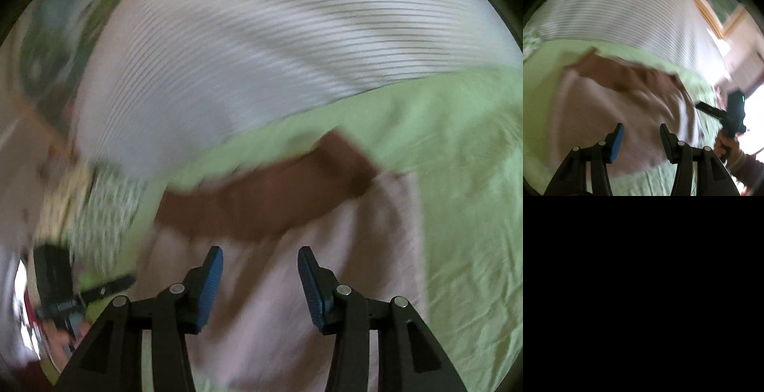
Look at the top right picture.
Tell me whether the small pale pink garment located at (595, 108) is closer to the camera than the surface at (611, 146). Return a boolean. False
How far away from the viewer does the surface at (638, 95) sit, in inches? Roughly 9.3 inches
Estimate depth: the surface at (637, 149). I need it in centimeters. Roughly 17.8 centimeters
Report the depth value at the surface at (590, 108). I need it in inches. Roughly 6.3 inches
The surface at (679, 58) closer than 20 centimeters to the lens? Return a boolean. False
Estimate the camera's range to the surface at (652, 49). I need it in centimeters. Roughly 33.1 centimeters
